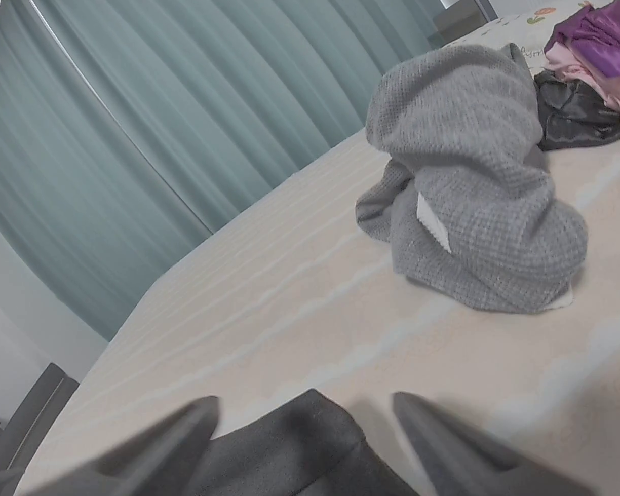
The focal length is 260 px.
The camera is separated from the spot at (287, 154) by 1282 mm.
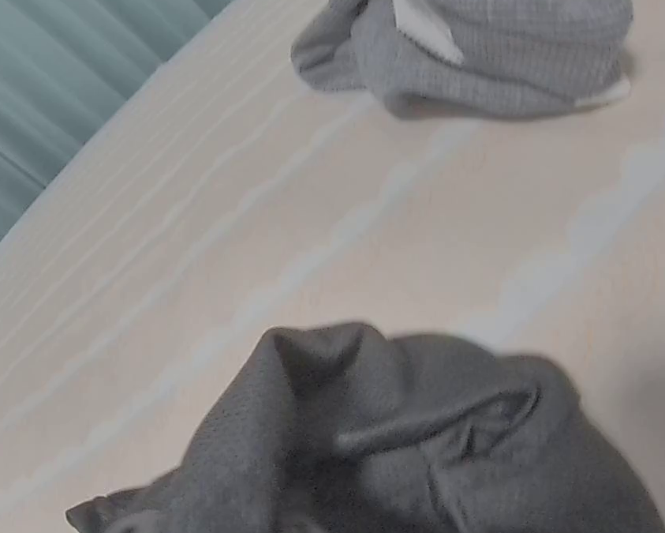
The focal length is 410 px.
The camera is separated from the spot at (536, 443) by 84 mm.
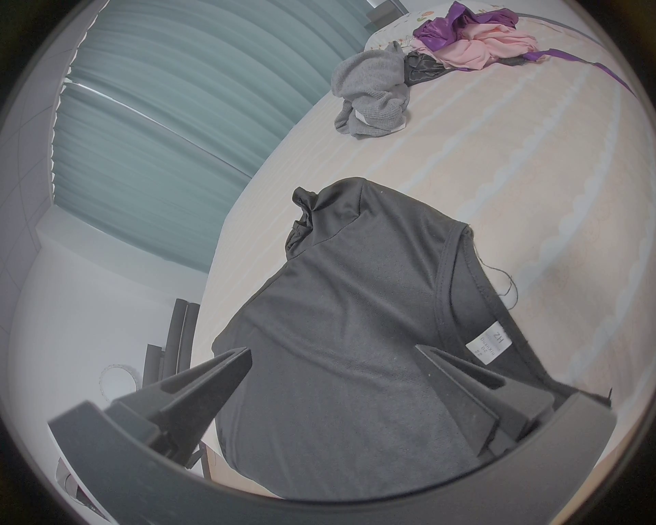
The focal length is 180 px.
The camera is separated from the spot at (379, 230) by 189 mm.
